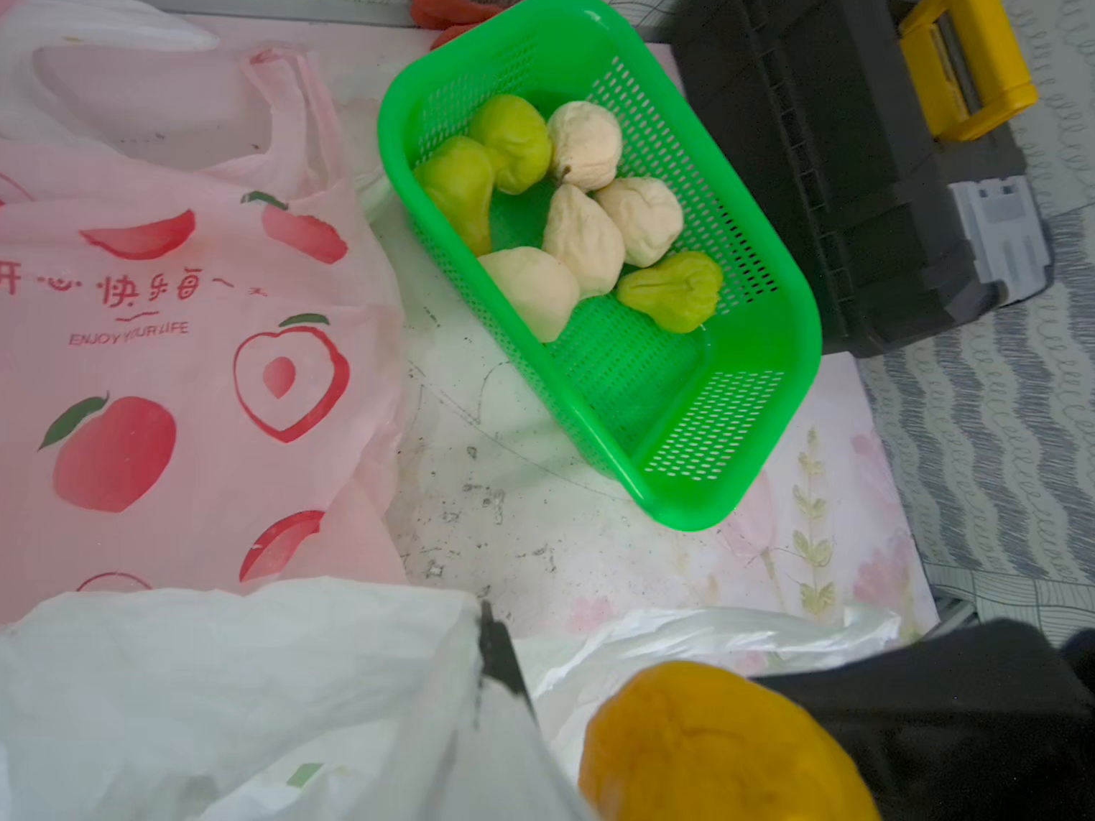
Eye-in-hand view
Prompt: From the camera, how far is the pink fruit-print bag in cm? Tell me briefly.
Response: Around 25.5 centimetres.

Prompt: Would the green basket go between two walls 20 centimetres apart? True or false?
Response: False

